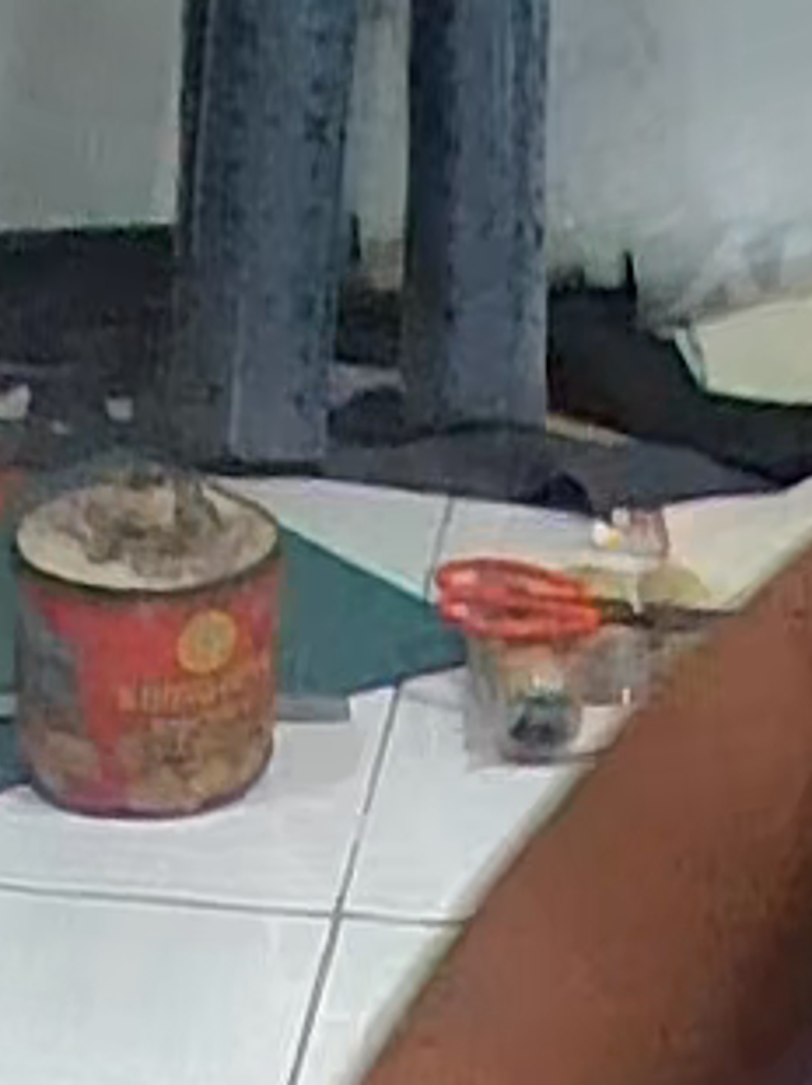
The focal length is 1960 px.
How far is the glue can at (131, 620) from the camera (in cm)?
111.5
